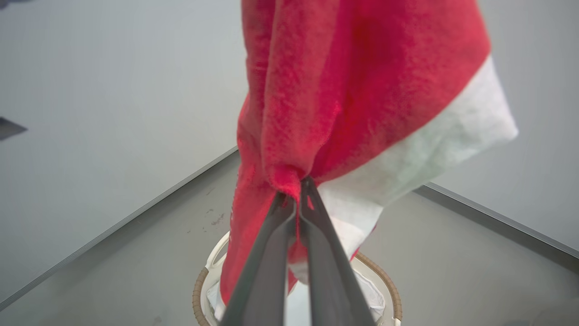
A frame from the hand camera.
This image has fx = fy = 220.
When you look at this picture and think about how far things are from the camera, which would you say is nearer, the point at <50, 69> or the point at <523, 153>?
point at <50, 69>

Give me the range from the camera to the point at <98, 79>. [millimetres] Digits only.
369

I'd like to know the distance between the point at <491, 214> and the point at <183, 176>. [millimetres] Digits only.
789

How far away from the viewer does the point at <491, 214> sit in millimetres? Digits only.
522

How far away does the point at <175, 90> sit from the point where this was shot in millimetres? Digits only.
482

